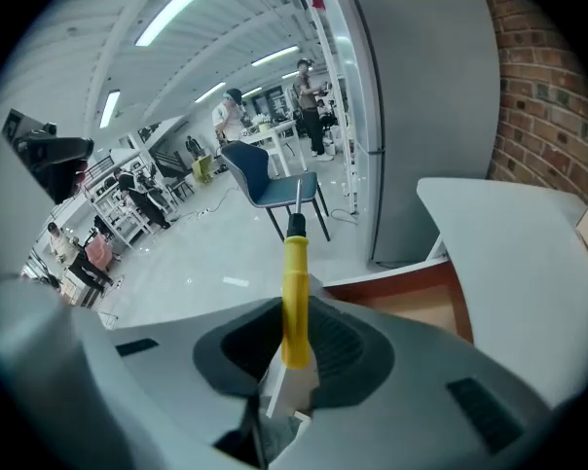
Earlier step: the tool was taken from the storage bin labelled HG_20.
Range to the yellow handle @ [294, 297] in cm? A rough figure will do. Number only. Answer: 10
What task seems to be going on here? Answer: It looks like a hand tool is being picked up or moved, though the end goal isn't clear from the photo.
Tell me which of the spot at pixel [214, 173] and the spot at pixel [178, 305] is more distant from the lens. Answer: spot at pixel [214, 173]
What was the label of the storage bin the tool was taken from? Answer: The storage bin was labelled HG_20.
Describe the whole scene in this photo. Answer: A wrist or gripper camera looks out over a bright indoor workspace with a shiny pale floor, long ceiling lights and several people in the background. A dark blue chair stands in the middle, with a tall grey cabinet-like unit, a brick-patterned wall and a white tabletop to the right. In the foreground, a screwdriver-like tool is held up between the gripper's jaws.
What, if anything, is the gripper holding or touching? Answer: The gripper appears to be holding a screwdriver with a yellow and black handle.
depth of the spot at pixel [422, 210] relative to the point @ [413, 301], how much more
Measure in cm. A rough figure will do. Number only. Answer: 24
